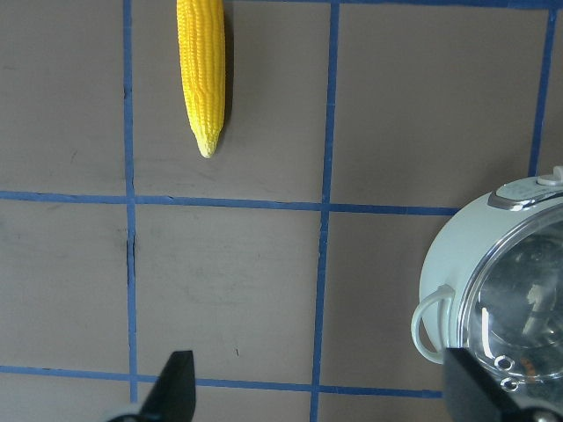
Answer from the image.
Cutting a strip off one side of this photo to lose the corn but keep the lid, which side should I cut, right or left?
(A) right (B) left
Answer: B
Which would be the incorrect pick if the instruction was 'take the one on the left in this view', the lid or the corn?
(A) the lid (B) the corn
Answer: A
